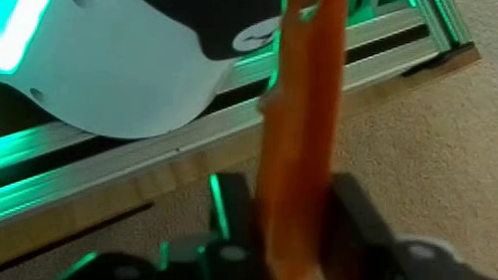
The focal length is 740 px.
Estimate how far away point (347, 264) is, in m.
0.146
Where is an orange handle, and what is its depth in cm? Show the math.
Location: (303, 95)
Opposite edges: (264, 118), (335, 127)
Apparent size = sqrt((335 - 264)^2 + (127 - 118)^2) = 72 px
Physical size ≈ 1.5 cm
Distance = focal length * physical size / apparent size = 740 * 1.5 / 72 = 15.4 cm
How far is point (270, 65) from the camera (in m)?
0.430
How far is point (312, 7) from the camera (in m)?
0.155
